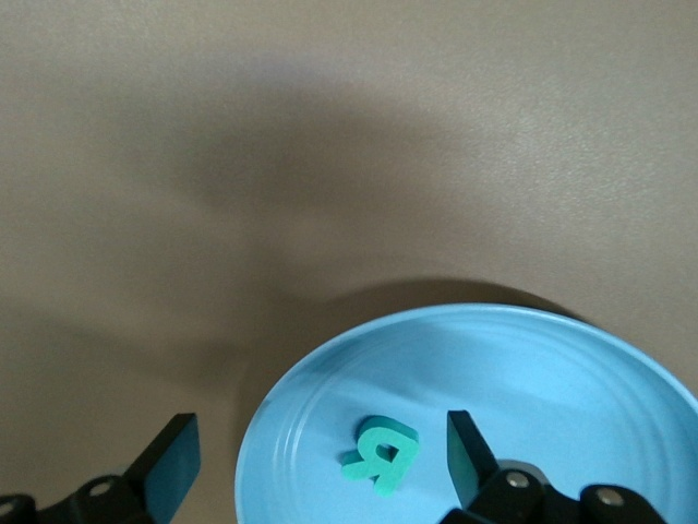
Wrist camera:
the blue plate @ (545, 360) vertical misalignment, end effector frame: up: 20 mm
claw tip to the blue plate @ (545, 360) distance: 91 mm
